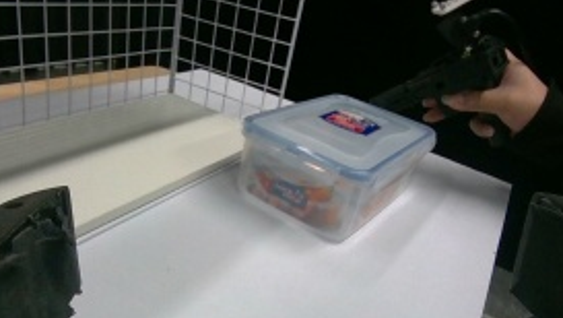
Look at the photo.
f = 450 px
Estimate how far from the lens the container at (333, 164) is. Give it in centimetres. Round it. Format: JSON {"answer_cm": 34}
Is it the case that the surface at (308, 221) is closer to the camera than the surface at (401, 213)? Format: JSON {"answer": true}
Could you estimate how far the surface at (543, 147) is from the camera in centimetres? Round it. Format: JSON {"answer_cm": 47}
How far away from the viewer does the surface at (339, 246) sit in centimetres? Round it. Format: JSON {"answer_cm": 36}
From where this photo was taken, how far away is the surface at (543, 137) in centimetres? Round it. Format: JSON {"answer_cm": 47}
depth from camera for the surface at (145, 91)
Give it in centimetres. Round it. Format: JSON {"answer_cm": 57}
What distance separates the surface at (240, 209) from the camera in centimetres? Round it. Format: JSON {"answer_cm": 38}
